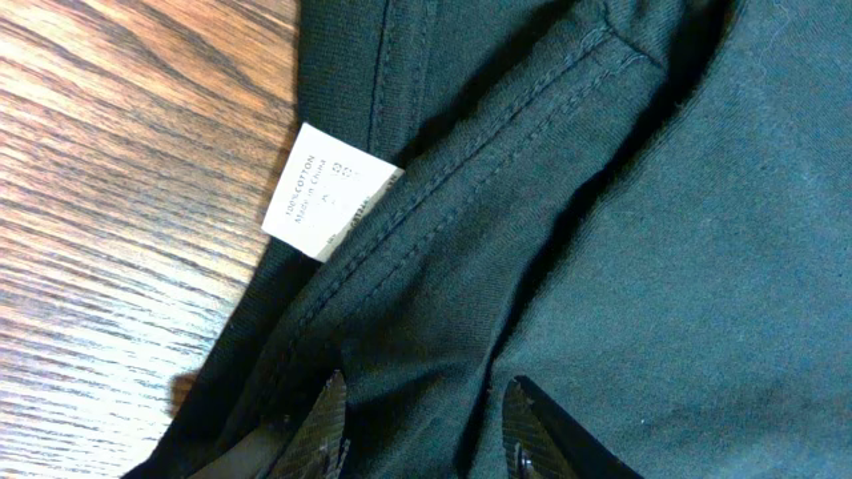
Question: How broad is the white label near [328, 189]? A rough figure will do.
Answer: 2 centimeters or so.

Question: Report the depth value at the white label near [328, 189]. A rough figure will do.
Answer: The camera is 10 centimeters from the white label near [328, 189].

